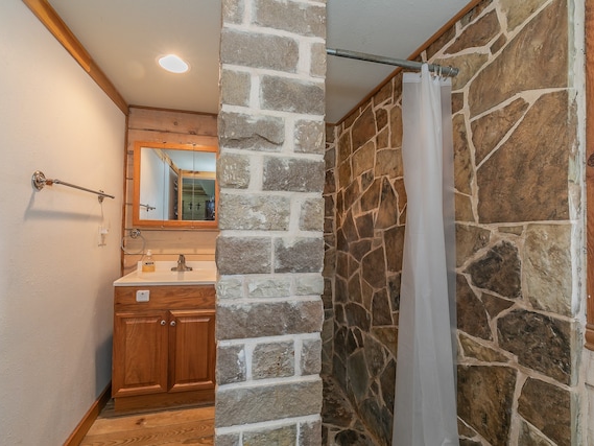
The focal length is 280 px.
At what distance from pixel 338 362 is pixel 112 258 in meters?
1.96

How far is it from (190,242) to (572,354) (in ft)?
7.75

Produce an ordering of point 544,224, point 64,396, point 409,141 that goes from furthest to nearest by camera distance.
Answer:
1. point 64,396
2. point 409,141
3. point 544,224

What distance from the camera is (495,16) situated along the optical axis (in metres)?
1.08

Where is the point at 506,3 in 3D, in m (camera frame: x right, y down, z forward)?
(0.76, -0.79, 1.03)

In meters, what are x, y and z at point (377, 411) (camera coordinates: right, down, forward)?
(0.49, 1.14, 1.72)

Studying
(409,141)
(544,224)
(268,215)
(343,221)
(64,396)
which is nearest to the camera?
(268,215)

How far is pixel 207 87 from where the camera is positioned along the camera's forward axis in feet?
6.40

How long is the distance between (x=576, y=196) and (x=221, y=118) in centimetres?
100

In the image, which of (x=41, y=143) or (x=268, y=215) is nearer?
(x=268, y=215)

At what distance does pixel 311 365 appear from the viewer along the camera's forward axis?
0.72 metres

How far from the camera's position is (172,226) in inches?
93.4

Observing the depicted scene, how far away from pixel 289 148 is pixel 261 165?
0.08 m

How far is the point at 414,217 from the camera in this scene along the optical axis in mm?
1187

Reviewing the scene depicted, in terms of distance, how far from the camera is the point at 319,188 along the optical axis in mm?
729

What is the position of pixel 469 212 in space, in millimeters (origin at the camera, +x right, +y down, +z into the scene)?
(706, -43, 1171)

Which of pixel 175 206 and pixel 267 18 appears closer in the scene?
pixel 267 18

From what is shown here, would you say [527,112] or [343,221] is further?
[343,221]

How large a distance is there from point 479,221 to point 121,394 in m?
2.29

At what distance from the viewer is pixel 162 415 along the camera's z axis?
73.9 inches

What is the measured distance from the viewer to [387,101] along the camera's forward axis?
5.71ft

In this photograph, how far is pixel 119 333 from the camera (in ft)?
5.96

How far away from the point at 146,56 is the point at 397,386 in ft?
7.09
